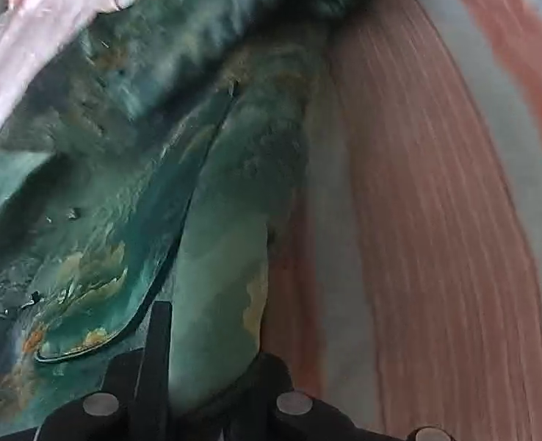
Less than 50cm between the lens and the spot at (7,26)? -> No.
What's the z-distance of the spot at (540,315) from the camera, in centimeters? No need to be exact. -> I'd estimate 18cm.
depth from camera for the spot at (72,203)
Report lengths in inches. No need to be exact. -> About 15in.
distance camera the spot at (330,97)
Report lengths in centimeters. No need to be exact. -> Approximately 29cm.
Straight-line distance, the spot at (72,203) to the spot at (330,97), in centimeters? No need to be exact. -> Estimated: 25cm.
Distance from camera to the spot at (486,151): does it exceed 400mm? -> No.
